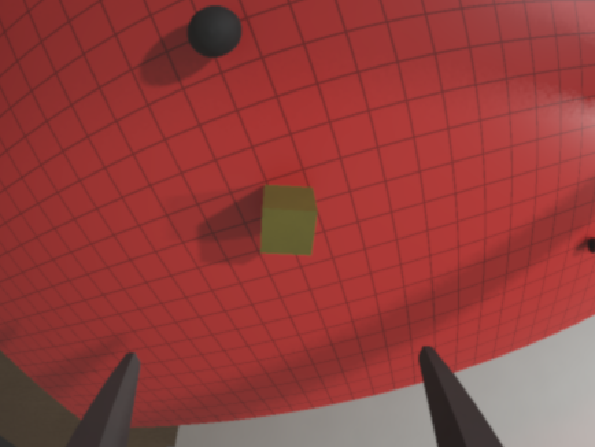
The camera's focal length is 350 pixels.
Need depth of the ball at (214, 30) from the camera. 0.145 m
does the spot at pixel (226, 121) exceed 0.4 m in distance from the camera No
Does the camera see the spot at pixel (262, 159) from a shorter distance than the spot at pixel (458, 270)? Yes
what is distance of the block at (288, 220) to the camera 0.198 m
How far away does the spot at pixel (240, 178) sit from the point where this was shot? 0.217 m
